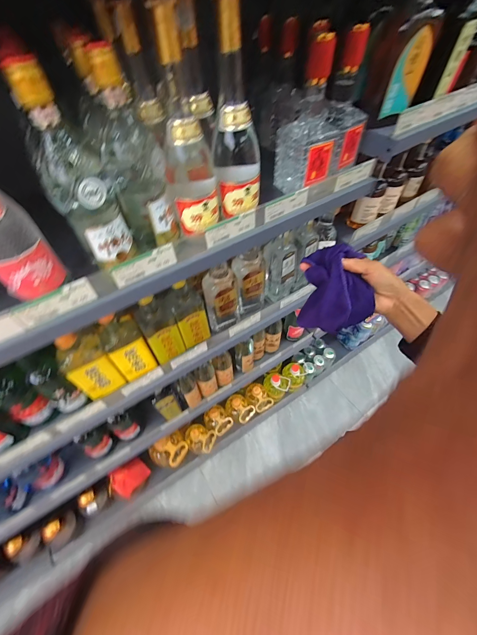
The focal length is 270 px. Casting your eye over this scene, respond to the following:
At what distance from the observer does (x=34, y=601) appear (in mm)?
947

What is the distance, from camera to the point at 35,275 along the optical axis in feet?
1.062

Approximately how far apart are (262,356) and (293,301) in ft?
1.037

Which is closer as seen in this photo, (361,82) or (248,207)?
(248,207)

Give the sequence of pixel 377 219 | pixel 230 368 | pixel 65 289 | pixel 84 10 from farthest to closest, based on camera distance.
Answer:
1. pixel 230 368
2. pixel 377 219
3. pixel 84 10
4. pixel 65 289

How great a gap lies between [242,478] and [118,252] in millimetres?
1227

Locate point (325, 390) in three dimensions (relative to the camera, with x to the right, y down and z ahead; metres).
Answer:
(0.482, 0.401, 1.527)

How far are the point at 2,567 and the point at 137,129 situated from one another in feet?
4.384

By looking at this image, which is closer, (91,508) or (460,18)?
(460,18)

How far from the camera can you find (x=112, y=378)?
0.569 metres

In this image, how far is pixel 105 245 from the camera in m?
0.349

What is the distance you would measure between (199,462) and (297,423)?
1.670ft

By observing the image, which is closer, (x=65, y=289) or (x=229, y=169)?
(x=65, y=289)

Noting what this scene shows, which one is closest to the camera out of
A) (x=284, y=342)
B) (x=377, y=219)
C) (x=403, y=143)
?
(x=403, y=143)

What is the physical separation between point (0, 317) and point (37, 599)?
1.235 metres

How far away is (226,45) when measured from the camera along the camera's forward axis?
308mm

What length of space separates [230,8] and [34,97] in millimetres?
226

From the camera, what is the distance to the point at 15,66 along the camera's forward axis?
222 millimetres

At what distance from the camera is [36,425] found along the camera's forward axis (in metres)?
0.554

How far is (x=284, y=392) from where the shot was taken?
1214mm

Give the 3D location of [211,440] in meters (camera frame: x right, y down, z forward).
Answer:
(-0.105, 0.479, 1.070)

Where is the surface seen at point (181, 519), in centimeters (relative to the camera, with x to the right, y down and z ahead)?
(-23.8, 84.1, 114.7)

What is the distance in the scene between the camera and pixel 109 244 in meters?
0.351
